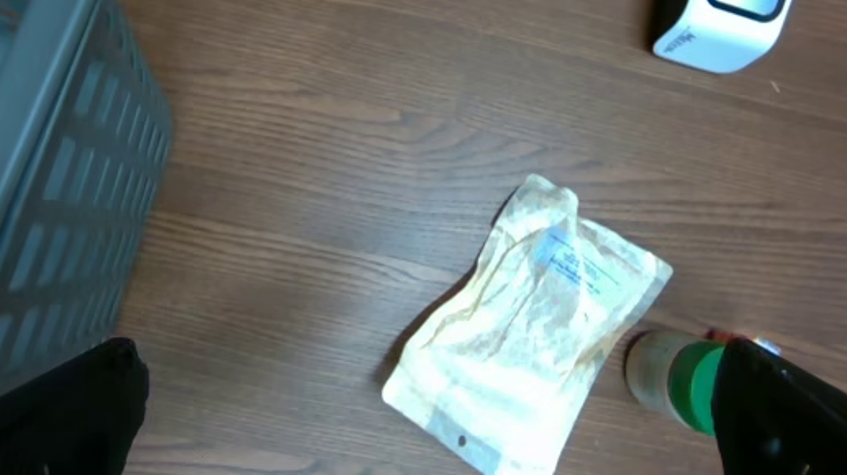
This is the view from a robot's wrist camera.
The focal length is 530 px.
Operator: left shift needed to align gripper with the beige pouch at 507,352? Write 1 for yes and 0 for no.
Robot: 0
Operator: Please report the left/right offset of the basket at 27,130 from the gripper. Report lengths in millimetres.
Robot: Left by 112 mm.
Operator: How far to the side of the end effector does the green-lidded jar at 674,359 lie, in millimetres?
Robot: Right by 197 mm.
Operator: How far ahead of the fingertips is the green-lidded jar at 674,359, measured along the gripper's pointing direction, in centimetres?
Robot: 21.9 cm.
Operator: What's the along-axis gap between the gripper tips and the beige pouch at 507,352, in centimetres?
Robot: 24.3 cm.
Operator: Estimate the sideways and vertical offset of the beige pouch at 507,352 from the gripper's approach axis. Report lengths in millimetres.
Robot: Right by 80 mm / down by 230 mm.
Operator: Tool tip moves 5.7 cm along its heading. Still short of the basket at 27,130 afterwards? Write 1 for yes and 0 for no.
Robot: 1
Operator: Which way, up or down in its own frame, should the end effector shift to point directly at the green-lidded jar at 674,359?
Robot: Down.
